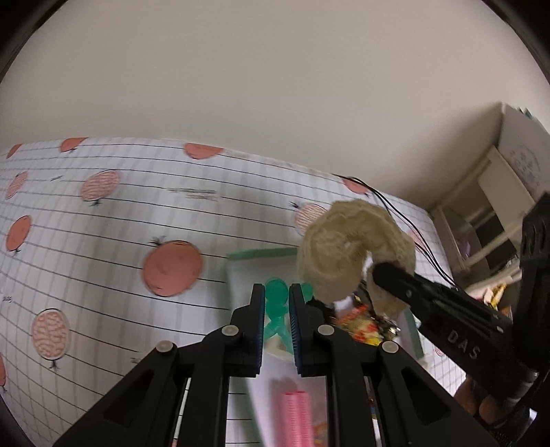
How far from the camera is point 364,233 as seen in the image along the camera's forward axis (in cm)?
15.3

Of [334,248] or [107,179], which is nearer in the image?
[334,248]

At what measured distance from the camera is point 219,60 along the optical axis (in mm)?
237

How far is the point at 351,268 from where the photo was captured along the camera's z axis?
154 mm

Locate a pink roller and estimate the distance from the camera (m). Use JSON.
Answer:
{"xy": [297, 416], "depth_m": 0.139}

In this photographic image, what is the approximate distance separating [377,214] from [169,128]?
14.93 inches

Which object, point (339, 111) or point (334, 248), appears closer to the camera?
point (334, 248)

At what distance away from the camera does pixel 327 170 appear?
44.0 centimetres

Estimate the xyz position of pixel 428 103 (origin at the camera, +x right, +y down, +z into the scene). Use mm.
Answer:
(310, -265, 272)

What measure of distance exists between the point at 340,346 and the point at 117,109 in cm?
47.2

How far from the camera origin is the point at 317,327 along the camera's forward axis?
78 mm

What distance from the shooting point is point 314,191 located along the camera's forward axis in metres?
0.34

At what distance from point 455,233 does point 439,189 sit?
8.14 inches

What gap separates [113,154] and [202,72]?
19.8 centimetres

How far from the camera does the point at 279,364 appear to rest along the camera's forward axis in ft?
0.60

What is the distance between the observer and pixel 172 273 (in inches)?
7.99

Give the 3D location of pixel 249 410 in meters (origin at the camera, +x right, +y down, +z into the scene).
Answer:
(-0.023, 0.167, 0.151)

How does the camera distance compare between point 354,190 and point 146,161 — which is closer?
point 146,161
